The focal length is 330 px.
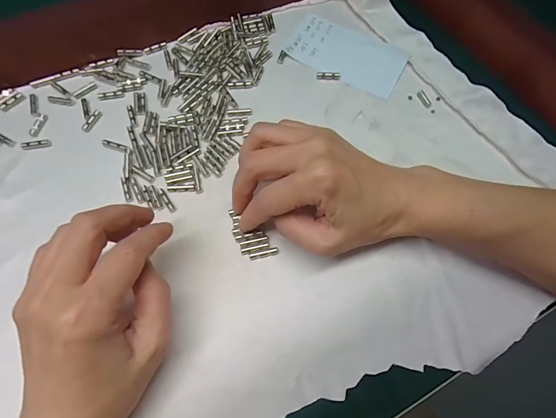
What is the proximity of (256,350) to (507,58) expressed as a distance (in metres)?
0.314

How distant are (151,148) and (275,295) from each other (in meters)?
0.147

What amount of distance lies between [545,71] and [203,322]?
0.331 m

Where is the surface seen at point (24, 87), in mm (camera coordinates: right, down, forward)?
(-212, -101, 276)

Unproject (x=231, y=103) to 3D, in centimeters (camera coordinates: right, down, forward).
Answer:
(-3.9, -8.8, 27.6)

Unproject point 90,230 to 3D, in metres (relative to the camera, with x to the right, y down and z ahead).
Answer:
(-0.093, 0.011, 0.164)

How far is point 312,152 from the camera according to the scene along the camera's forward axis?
19.1cm

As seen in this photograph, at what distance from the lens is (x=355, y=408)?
0.650 ft

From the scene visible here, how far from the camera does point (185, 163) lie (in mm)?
254

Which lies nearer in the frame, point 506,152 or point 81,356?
point 81,356

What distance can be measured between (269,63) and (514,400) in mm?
596

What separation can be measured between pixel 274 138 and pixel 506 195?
0.473 ft

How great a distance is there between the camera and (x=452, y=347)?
0.213 m

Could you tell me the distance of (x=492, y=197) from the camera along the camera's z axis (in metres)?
0.198

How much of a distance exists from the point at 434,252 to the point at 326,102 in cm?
14.9

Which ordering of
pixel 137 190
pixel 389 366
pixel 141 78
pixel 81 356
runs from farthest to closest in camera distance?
1. pixel 141 78
2. pixel 137 190
3. pixel 389 366
4. pixel 81 356

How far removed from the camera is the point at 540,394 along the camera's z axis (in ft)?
1.558

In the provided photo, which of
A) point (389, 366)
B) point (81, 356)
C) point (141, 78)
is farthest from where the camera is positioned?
point (141, 78)

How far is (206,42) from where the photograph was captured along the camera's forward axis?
295 mm

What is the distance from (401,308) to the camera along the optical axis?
8.73 inches

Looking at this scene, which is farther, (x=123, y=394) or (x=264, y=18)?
(x=264, y=18)

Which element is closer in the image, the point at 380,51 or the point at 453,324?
the point at 453,324

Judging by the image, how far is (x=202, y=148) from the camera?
0.850 feet
